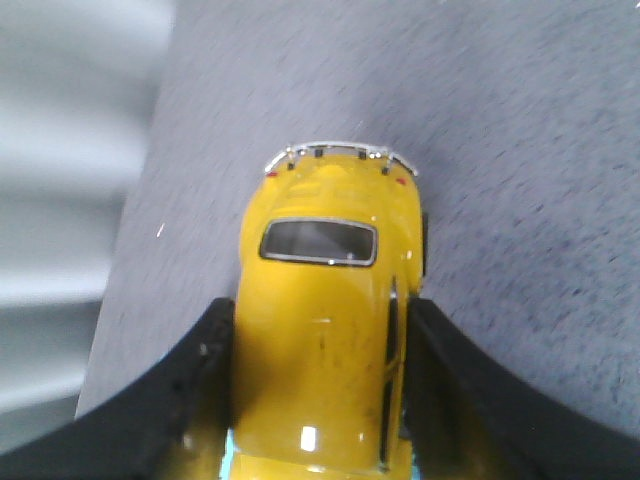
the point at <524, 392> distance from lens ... 3 in
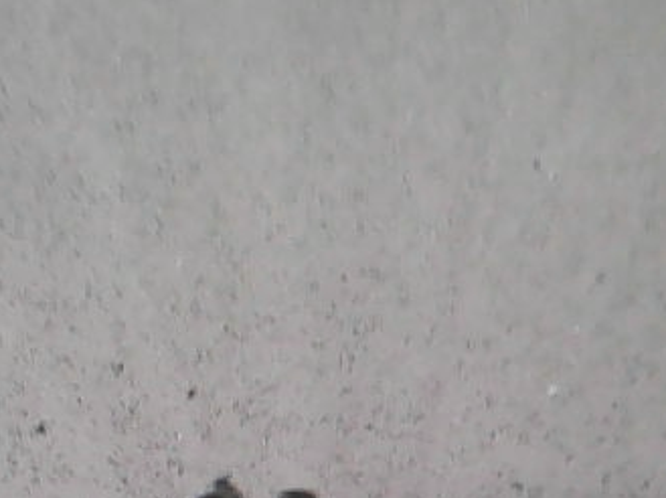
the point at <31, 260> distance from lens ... 16 in
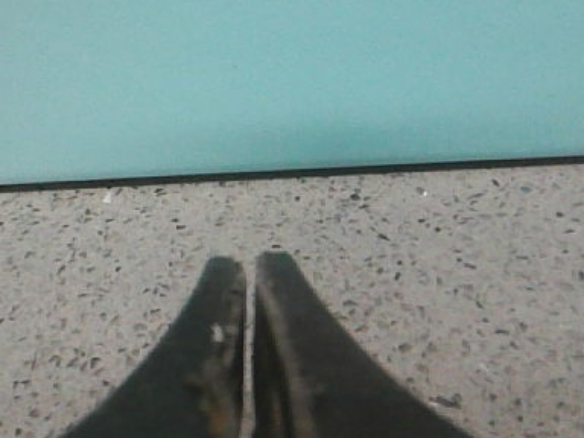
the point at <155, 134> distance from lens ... 8 in
